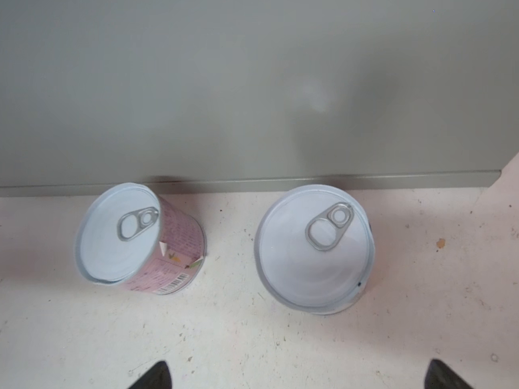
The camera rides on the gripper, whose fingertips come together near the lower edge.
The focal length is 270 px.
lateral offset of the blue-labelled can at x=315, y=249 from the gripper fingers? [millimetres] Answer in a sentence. The sideways correction needed to align the end effector with the blue-labelled can at x=315, y=249 is 15 millimetres to the right.
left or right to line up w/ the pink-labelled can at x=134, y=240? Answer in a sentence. Measured against the claw, the pink-labelled can at x=134, y=240 lies left.
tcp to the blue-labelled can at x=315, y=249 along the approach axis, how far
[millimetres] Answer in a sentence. Projected onto the approach axis, the distance from the fingertips to the blue-labelled can at x=315, y=249 comes to 78 millimetres.
